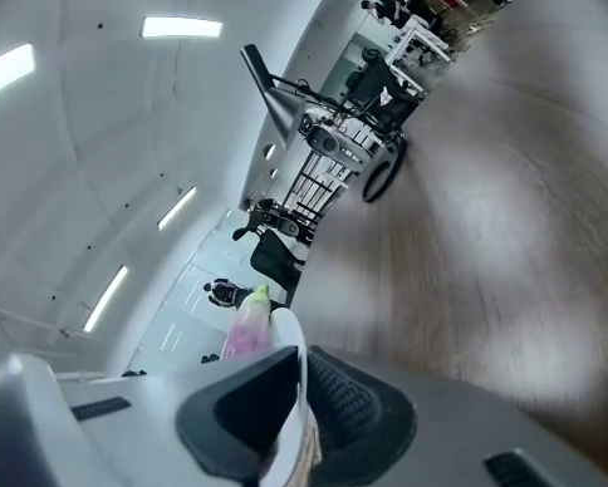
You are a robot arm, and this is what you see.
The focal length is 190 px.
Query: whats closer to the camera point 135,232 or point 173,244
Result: Of point 173,244 and point 135,232, the one nearer the lens is point 135,232.
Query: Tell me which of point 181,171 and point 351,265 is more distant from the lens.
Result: Seen from the camera, of point 181,171 and point 351,265 the further one is point 181,171.
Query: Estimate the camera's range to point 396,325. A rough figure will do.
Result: In camera coordinates, point 396,325 has a depth of 0.2 m.
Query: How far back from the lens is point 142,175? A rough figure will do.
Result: The estimated depth of point 142,175 from the camera is 3.0 m.
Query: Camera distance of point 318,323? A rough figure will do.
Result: Judging by eye, point 318,323 is 0.4 m from the camera.
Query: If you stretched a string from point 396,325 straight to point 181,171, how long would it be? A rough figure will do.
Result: Point 396,325 and point 181,171 are 5.2 m apart.
